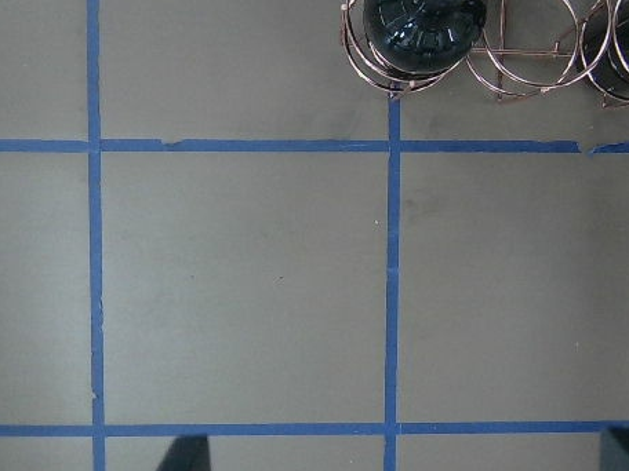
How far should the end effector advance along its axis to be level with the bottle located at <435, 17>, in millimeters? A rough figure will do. 188 millimetres.
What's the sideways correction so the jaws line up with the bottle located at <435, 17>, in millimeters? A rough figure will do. Right by 30 millimetres.
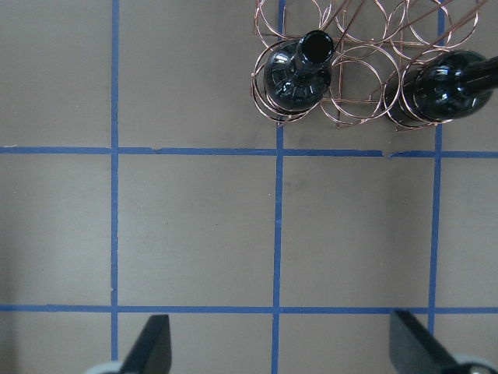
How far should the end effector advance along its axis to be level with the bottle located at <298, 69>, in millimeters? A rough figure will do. 173 millimetres.
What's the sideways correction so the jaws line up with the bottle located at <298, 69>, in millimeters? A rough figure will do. Right by 30 millimetres.
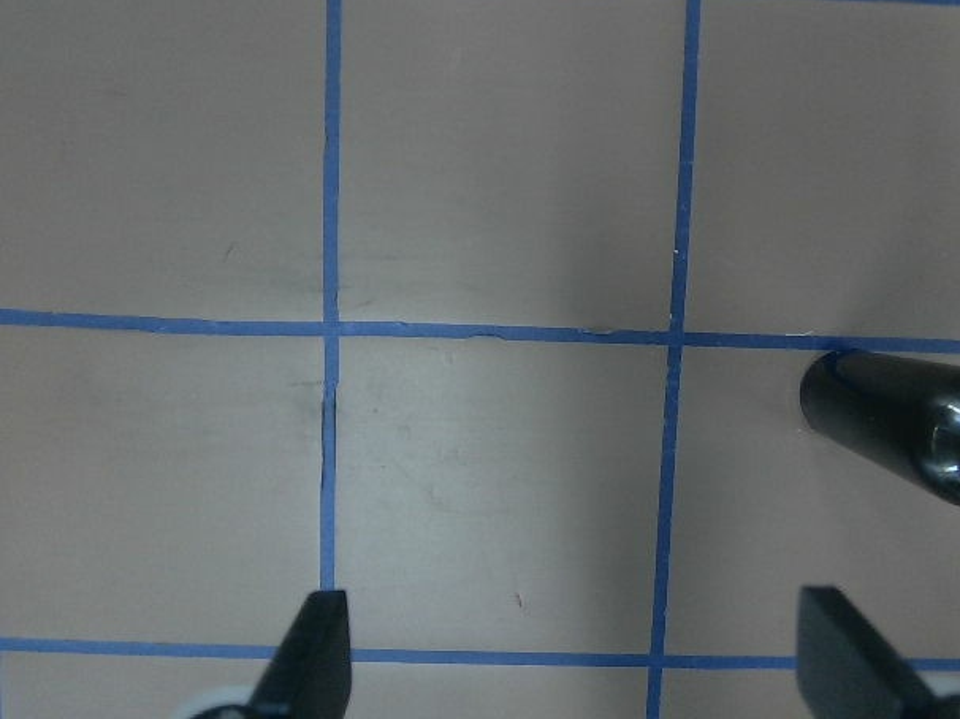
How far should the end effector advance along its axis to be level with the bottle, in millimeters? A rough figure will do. 204 millimetres.
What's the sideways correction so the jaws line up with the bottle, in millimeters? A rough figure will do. Right by 199 millimetres.
